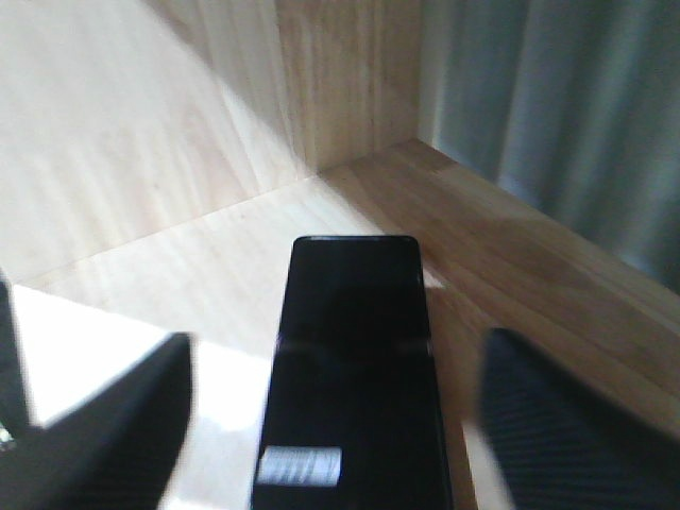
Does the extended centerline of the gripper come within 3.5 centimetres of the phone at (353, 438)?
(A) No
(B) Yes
A
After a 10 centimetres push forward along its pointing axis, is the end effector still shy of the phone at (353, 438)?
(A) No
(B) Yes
A
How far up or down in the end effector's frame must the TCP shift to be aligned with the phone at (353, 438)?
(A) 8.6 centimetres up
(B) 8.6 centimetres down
B
